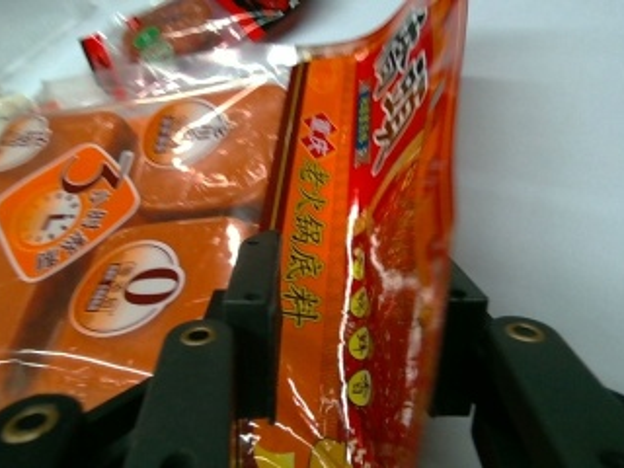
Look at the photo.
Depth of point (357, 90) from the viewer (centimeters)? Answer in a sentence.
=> It's 16.2 cm away.
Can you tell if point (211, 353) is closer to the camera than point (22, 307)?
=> yes
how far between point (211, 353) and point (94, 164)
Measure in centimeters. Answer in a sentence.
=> It's about 12.9 cm.
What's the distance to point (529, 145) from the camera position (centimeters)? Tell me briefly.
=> 14.6 cm.
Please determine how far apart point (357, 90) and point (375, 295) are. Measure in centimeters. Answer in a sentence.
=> It comes to 9.8 cm.
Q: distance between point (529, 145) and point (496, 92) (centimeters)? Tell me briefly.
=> Around 3.2 cm, point to point.
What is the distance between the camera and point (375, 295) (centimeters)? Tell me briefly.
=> Looks like 9.1 cm.
